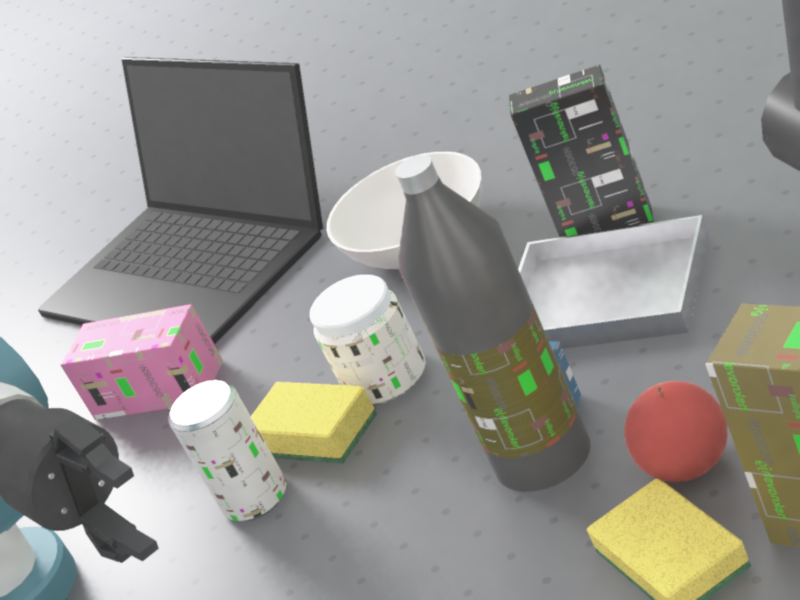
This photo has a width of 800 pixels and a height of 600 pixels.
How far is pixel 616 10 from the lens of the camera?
6.928 ft

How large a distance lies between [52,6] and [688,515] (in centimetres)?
190.7

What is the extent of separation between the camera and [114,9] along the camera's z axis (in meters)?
2.79

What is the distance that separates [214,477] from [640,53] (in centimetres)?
78.1

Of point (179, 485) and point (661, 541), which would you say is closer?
point (661, 541)

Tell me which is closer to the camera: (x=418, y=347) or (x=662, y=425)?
(x=662, y=425)

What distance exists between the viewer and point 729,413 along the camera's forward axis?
1233 millimetres

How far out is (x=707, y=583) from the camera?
128.0cm

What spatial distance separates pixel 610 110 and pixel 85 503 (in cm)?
65.6

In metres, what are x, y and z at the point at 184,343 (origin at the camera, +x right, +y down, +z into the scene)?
(-0.219, 0.044, 1.744)

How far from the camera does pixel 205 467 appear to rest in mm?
1538

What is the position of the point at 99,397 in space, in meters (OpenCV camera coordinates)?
(-0.314, 0.102, 1.790)

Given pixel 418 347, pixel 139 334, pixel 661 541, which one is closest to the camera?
pixel 661 541

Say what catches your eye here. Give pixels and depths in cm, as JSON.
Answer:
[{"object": "sponge", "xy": [668, 545], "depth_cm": 130.7}]

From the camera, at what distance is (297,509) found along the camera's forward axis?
1.56 meters

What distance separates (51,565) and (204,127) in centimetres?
63.4

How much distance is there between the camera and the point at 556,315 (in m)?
1.64

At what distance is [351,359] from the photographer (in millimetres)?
1607
